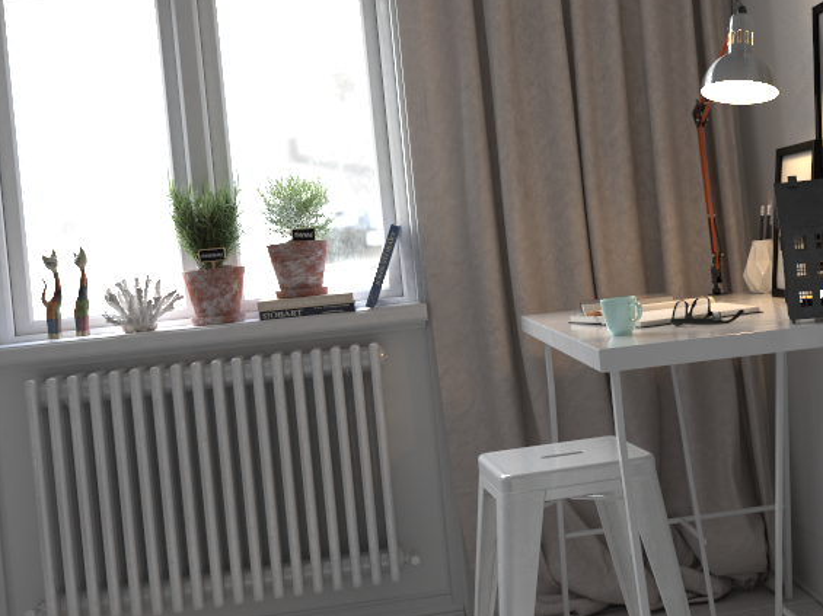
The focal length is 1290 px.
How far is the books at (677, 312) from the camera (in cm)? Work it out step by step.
Endpoints: (569, 318), (759, 307)
Real span ≈ 38.1 cm
Apparent span = √((759 - 569)² + (318 - 307)²) = 190 px
Distance = focal length × real span / apparent span = 1290 × 38.1 / 190 = 258.7 cm
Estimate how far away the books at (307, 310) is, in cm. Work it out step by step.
Endpoints: (259, 311), (354, 302)
Real span ≈ 24.6 cm
Apparent span = √((354 - 259)² + (311 - 302)²) = 95 px
Distance = focal length × real span / apparent span = 1290 × 24.6 / 95 = 334.0 cm
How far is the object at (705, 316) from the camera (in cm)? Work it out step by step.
Endpoints: (671, 311), (744, 310)
Real span ≈ 13.3 cm
Apparent span = √((744 - 671)² + (311 - 310)²) = 73 px
Distance = focal length × real span / apparent span = 1290 × 13.3 / 73 = 235.0 cm
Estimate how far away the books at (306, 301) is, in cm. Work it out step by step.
Endpoints: (257, 309), (355, 300)
Real span ≈ 25.1 cm
Apparent span = √((355 - 257)² + (309 - 300)²) = 98 px
Distance = focal length × real span / apparent span = 1290 × 25.1 / 98 = 330.4 cm
